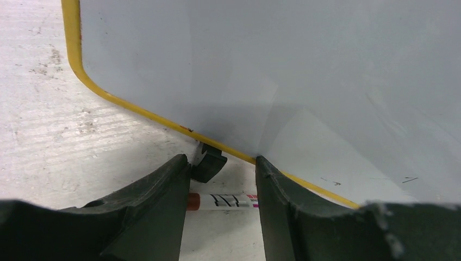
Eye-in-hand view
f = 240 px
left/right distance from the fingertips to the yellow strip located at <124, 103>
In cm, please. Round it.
left 6 centimetres
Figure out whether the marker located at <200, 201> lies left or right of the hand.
left
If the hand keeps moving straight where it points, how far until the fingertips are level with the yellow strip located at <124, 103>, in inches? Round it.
roughly 1 inch
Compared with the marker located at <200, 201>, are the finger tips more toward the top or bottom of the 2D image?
top
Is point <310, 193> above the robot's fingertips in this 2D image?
no
